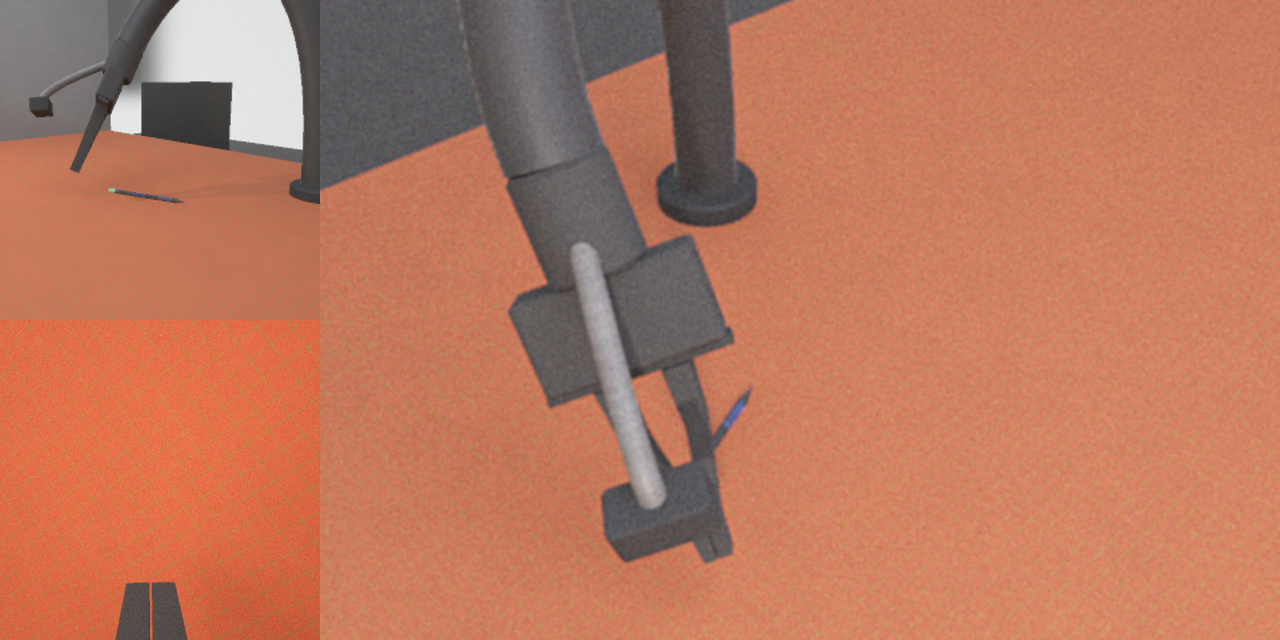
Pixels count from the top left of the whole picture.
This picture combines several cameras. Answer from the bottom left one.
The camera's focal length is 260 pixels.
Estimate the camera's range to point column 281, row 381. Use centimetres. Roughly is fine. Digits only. 13
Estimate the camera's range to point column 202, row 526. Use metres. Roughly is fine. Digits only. 0.14
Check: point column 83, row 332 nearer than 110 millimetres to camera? No.
